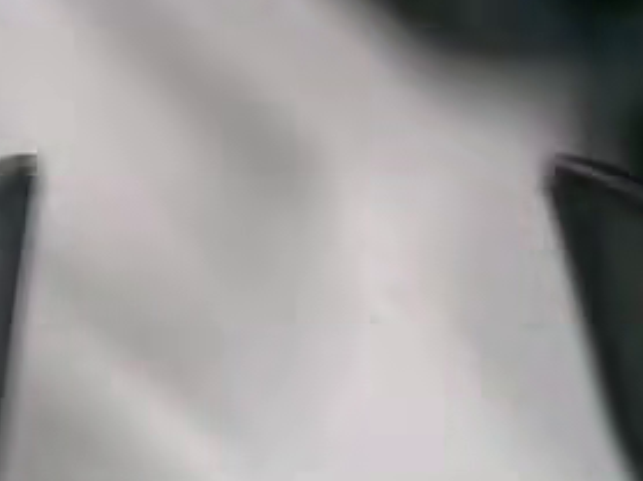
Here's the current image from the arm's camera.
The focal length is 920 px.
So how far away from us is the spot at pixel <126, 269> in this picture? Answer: Around 12.3 cm.
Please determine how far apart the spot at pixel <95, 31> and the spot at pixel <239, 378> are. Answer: Estimated: 5.3 cm.
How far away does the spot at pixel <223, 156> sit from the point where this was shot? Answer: About 13.1 cm.
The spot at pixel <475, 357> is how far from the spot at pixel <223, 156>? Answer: Roughly 4.8 cm in a straight line.
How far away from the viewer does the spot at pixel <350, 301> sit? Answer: It's 13.5 cm away.
